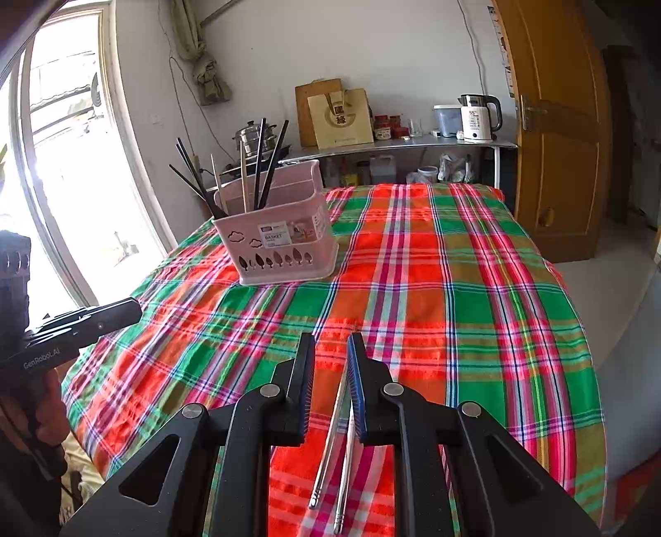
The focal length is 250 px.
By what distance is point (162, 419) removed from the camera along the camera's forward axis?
197mm

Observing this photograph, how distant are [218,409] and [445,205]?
495mm

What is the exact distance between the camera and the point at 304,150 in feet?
4.526

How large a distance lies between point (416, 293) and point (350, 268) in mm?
104

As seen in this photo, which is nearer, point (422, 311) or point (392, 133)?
point (422, 311)

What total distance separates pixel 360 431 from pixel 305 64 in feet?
5.984

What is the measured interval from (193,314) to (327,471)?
0.287 m

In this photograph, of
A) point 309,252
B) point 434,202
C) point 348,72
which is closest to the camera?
point 309,252

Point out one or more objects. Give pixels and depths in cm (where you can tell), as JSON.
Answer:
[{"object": "kettle", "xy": [479, 118], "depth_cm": 82.2}, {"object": "window", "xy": [70, 165]}, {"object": "counter", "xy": [405, 145], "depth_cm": 101.8}]

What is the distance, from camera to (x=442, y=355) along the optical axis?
203mm

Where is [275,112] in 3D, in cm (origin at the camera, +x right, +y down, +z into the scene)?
(-36.4, -112.7, 145.0)

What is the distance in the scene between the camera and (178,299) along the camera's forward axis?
37.1 cm

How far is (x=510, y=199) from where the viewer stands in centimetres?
103.7

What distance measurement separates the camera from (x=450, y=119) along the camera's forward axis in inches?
41.08

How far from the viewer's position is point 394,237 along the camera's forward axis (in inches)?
15.17

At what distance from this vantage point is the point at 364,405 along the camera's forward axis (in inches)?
2.89

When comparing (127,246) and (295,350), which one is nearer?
(295,350)

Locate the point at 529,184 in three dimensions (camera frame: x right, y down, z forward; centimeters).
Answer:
(102.5, -47.4, 92.8)
